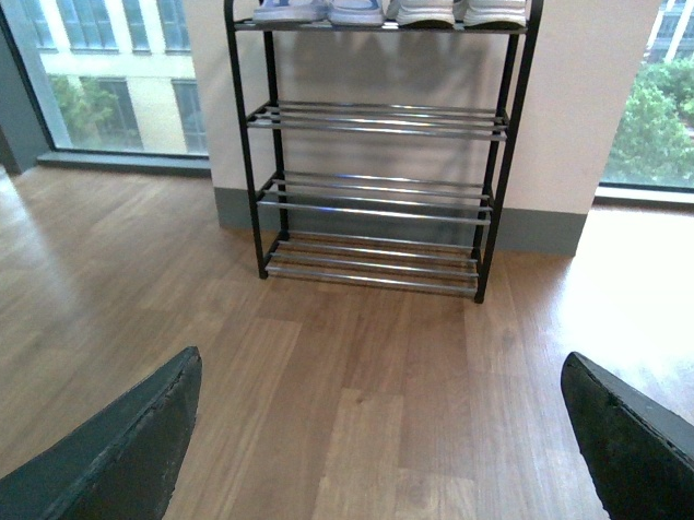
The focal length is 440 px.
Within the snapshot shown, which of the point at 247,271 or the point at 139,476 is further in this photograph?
the point at 247,271

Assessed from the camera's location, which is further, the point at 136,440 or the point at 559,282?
the point at 559,282

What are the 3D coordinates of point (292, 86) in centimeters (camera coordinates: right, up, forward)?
(-12.9, 40.6, 102.2)

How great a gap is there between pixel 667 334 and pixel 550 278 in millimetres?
254

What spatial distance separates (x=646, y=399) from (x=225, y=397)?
0.728 meters

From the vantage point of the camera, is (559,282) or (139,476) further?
(559,282)

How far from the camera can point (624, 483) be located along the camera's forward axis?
0.256ft

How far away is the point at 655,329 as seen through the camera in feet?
2.817

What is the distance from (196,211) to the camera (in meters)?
1.330

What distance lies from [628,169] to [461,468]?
108.0 cm

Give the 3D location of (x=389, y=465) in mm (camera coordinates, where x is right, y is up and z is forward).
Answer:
(61, -298, 622)

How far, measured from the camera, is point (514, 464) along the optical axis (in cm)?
62.1

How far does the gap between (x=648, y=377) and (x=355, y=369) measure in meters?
0.511

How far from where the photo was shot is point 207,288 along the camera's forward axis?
98.8 centimetres

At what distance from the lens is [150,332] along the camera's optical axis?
0.864 meters

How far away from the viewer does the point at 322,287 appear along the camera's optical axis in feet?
3.250

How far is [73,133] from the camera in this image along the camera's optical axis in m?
1.621

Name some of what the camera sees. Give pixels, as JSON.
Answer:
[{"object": "white-soled sneakers", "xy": [433, 12]}]
